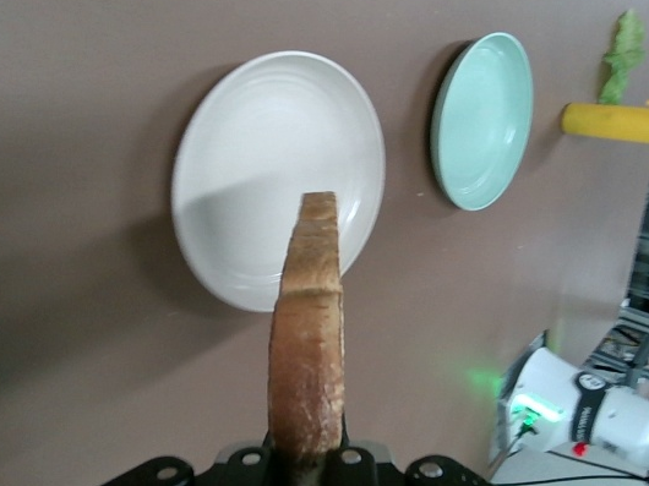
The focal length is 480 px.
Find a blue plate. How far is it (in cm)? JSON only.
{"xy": [481, 119], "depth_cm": 57.2}
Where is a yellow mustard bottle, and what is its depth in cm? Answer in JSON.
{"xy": [648, 125], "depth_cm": 66.9}
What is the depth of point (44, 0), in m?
0.248
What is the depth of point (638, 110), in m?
0.686
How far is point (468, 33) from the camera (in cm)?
52.0
